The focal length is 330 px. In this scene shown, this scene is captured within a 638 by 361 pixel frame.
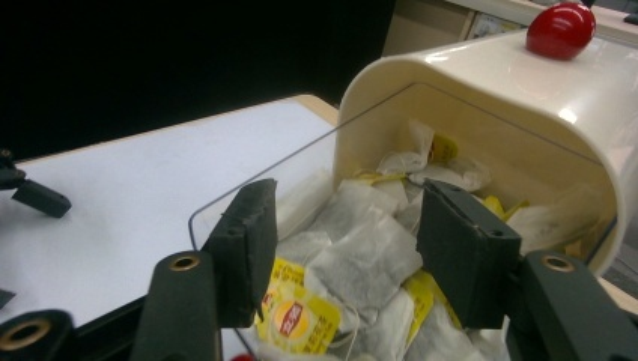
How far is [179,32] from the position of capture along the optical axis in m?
0.80

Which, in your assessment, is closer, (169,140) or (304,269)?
(304,269)

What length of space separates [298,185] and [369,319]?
2.83 inches

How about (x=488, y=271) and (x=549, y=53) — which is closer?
(x=488, y=271)

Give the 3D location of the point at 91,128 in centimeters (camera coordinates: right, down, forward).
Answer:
(-54.8, -12.5, 78.2)

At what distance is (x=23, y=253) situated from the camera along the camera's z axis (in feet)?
0.91

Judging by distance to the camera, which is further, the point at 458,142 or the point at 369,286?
the point at 458,142

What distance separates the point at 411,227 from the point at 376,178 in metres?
0.04

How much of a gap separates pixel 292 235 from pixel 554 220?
0.403ft

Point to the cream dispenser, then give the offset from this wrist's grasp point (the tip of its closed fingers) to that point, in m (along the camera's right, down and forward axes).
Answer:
(482, 83), offset (0.050, -0.041, 0.005)

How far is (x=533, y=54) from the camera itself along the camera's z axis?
5.99 inches

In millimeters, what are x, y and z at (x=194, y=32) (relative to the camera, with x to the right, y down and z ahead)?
(-313, -375, 824)

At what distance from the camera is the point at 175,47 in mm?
812

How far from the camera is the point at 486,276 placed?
0.07 meters

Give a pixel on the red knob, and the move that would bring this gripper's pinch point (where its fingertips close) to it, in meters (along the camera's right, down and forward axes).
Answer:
(562, 27), offset (0.099, -0.074, 0.031)

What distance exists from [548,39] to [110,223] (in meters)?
0.36

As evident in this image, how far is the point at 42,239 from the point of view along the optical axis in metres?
0.29

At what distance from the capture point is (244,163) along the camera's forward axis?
405mm

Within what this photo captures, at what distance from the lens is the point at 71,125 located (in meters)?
0.75
